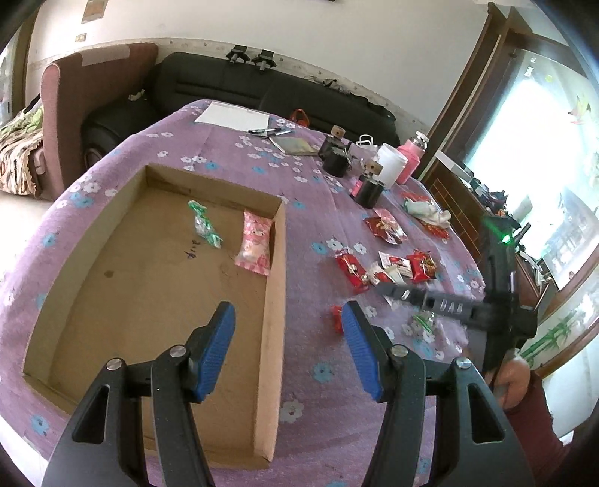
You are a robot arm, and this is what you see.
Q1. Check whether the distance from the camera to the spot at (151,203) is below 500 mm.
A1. yes

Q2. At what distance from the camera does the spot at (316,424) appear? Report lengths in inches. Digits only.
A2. 6.3

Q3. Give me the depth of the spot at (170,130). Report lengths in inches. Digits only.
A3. 15.7

